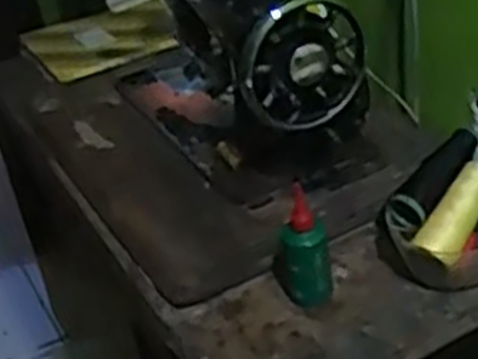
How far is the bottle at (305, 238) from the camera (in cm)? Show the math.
Endpoints: (294, 184), (311, 307)
True span ≈ 11.5 cm
Span in pixels = √((311 - 294)² + (307 - 184)²) = 124 px
Focal length ≈ 940 px
Distance = focal length · true span / span in pixels = 940 · 11.5 / 124 = 87.2 cm
